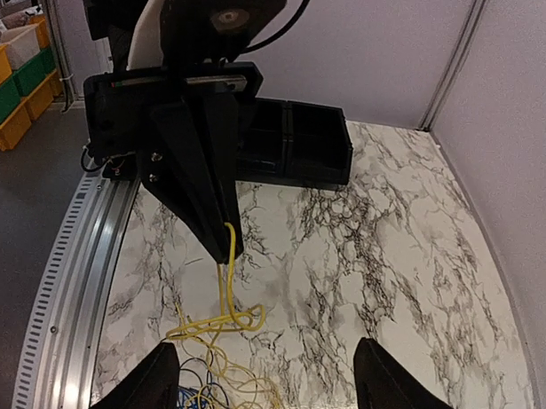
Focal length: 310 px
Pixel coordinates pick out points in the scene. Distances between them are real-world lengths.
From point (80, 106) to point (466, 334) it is 99.4 centimetres.
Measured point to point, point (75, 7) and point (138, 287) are 65.4 centimetres apart.
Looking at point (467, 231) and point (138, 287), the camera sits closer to point (138, 287).
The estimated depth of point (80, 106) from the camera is 67.2 centimetres.
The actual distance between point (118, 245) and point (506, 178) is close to 76.0 centimetres.
